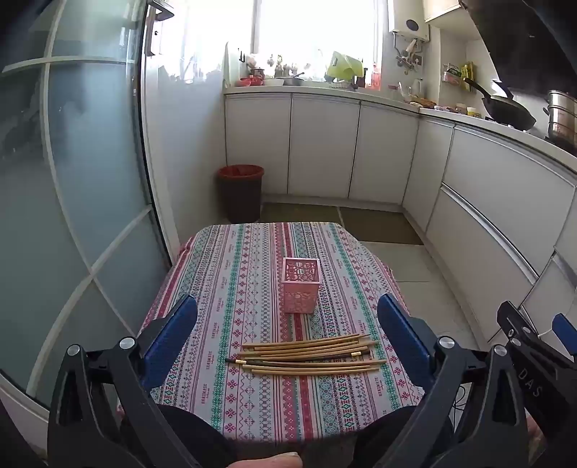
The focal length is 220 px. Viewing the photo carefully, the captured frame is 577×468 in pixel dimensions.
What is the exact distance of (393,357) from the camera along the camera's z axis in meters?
0.364

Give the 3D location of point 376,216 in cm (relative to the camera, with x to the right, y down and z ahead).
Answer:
(59.2, -12.4, 142.1)

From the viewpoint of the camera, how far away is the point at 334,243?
69.6cm

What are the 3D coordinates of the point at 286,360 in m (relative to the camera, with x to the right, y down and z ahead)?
(-0.004, 0.235, 0.371)

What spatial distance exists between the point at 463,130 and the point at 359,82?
108.1cm

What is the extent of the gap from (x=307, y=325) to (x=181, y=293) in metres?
0.312

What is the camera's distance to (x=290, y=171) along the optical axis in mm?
1371

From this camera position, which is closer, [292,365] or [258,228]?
[292,365]

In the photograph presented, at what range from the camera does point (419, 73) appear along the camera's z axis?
126.8cm

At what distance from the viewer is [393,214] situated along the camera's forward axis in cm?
146.1

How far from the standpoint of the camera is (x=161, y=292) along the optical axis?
48.2cm

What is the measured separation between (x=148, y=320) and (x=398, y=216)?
1536mm

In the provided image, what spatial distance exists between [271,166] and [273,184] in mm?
122

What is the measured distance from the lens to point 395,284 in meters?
0.549

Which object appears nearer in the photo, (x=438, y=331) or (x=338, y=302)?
(x=338, y=302)

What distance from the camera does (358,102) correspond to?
108.7 centimetres

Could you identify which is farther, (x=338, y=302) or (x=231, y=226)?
(x=231, y=226)

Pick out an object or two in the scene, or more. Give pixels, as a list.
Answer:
- counter [307, 86]
